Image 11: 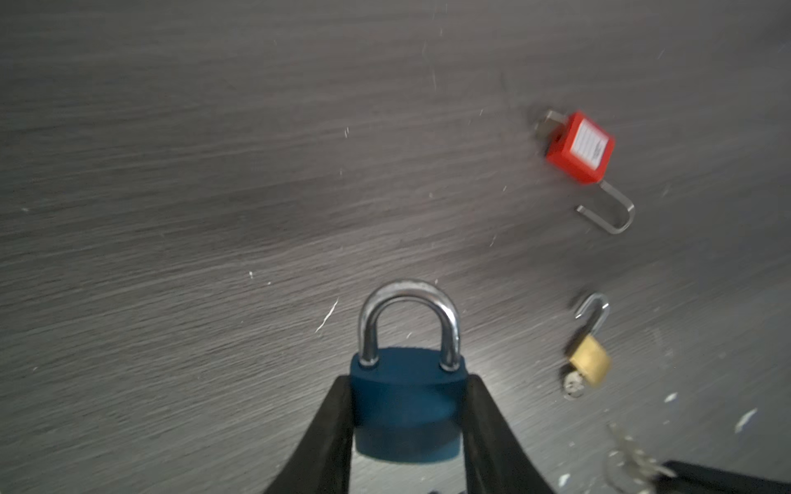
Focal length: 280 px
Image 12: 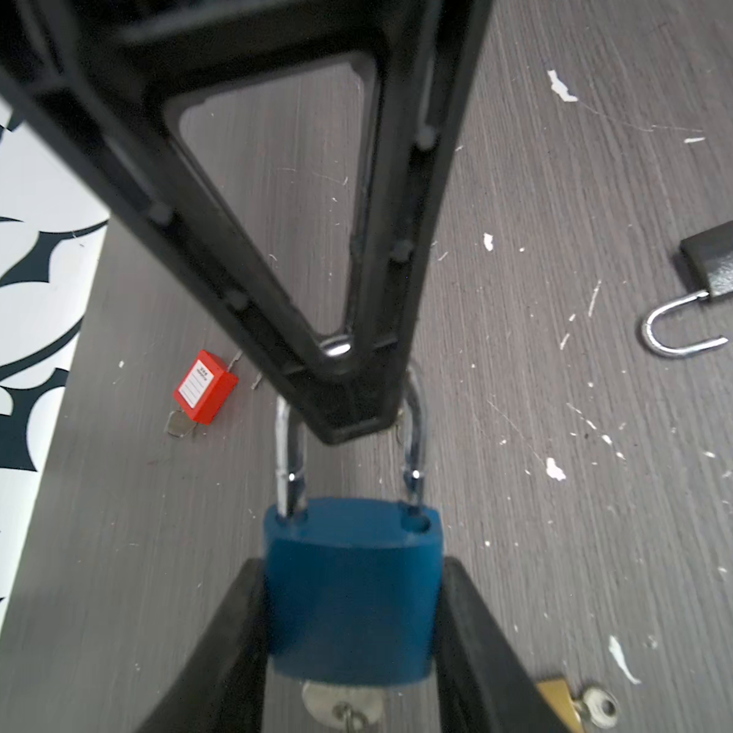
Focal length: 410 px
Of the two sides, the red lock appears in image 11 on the right.
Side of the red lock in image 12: left.
